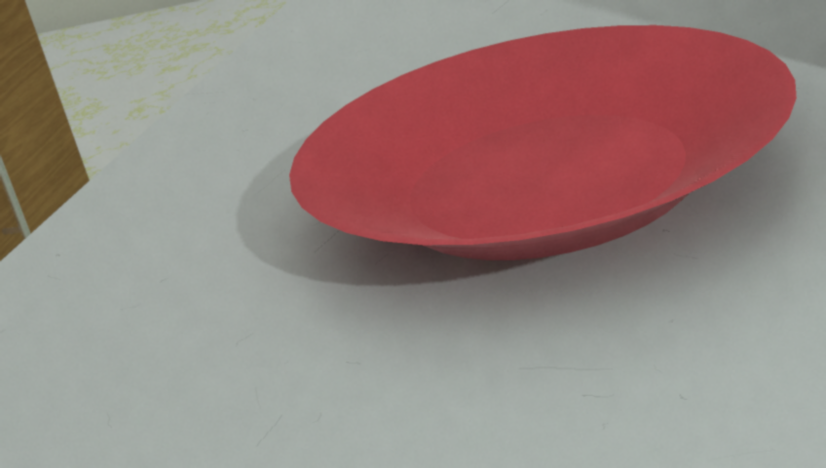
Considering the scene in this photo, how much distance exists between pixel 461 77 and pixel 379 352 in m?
0.139

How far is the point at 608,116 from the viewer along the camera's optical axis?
16.89 inches

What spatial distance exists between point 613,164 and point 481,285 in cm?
6.4

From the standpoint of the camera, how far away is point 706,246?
13.86 inches

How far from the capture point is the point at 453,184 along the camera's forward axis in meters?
0.409

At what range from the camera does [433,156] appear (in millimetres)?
429

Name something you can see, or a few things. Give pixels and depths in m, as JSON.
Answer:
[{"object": "plate", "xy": [544, 139], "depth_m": 0.424}]

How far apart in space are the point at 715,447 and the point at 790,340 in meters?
0.041

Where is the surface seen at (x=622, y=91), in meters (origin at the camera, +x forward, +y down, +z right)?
(0.433, -0.045, 0.066)

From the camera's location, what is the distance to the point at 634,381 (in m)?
0.306

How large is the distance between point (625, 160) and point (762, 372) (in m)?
0.113

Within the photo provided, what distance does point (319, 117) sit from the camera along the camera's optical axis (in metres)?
0.495

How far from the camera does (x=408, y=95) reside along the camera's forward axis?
0.445m

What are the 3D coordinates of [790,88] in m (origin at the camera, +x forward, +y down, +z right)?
(0.375, -0.040, 0.103)

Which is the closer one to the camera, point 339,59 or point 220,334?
point 220,334

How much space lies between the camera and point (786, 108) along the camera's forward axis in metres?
0.364

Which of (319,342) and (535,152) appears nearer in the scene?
(319,342)

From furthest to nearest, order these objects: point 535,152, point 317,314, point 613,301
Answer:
point 535,152, point 317,314, point 613,301
